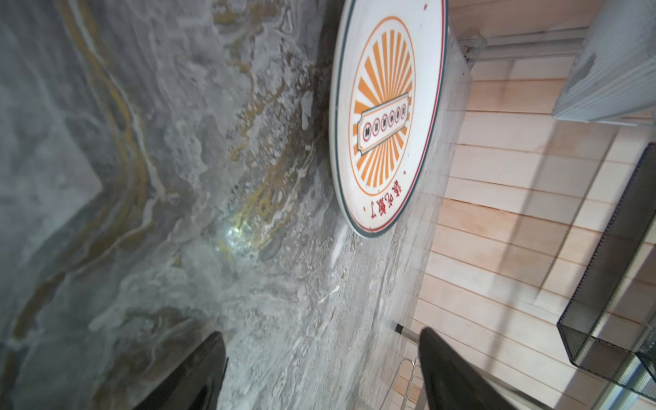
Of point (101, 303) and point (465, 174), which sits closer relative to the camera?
point (101, 303)

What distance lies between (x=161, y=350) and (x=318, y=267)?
3.69 inches

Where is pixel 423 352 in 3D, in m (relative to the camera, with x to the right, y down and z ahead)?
(0.039, 0.051, 0.088)

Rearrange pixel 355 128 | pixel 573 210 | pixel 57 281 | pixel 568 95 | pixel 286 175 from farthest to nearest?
pixel 573 210
pixel 568 95
pixel 355 128
pixel 286 175
pixel 57 281

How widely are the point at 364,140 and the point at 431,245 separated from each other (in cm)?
49.4

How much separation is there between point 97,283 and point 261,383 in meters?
0.111

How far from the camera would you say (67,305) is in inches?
2.39

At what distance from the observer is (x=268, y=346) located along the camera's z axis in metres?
0.134

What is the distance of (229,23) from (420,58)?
0.174 m

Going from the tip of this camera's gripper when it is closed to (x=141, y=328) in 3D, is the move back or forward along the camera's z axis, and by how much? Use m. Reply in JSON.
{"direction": "back", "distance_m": 0.017}

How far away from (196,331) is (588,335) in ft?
1.798

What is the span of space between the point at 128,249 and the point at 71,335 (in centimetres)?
2.5

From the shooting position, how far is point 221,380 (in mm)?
90

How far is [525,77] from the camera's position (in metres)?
0.443

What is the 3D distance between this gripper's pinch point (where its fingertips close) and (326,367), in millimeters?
149

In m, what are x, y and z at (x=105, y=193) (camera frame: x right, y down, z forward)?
(-0.058, -0.005, 0.061)

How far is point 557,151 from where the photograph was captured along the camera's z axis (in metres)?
0.441

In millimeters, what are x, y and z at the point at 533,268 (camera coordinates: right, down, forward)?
(461, 115, 497)

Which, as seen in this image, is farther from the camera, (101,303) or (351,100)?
(351,100)

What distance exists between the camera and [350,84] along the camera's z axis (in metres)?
0.124

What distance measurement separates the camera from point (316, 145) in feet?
0.409

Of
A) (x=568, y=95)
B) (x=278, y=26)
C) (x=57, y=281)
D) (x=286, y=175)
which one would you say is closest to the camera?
(x=57, y=281)

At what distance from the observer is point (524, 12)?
0.351m

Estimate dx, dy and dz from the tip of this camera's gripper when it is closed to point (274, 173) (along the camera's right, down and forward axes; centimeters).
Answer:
(-2.1, -6.7, 1.2)

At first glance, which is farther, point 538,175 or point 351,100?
point 538,175

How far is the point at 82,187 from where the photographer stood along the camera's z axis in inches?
2.26

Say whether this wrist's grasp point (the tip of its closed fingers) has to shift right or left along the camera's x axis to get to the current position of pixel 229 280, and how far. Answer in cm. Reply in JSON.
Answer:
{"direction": "left", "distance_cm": 3.9}
